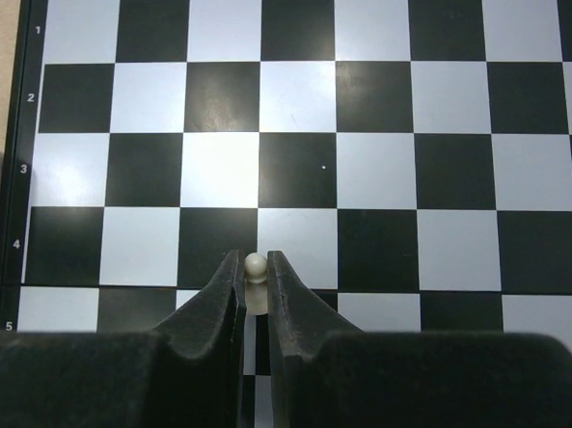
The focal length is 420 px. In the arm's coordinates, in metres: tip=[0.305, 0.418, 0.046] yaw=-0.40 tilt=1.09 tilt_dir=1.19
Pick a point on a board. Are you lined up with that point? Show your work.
Board: pixel (390, 127)
Going straight down, the gripper lands at: (258, 262)
Gap right in the picture ≈ 0.054 m
Gap up in the picture ≈ 0.054 m
Picture right, in the arm's axes = (cos(yaw), sin(yaw)) = (cos(-0.40), sin(-0.40)) = (0.921, -0.389)
Picture up, in the arm's axes = (-sin(yaw), cos(yaw)) = (0.389, 0.921)
Move = gap right × picture right + gap up × picture up = 0.054 × (0.921, -0.389) + 0.054 × (0.389, 0.921) = (0.071, 0.029) m
Target = tip + move = (0.305, 0.418) + (0.071, 0.029) = (0.376, 0.447) m
Distance to move = √(0.071² + 0.029²) = 0.077 m
Lined up (within 0.02 m)? 0.077 ≥ 0.02, so no
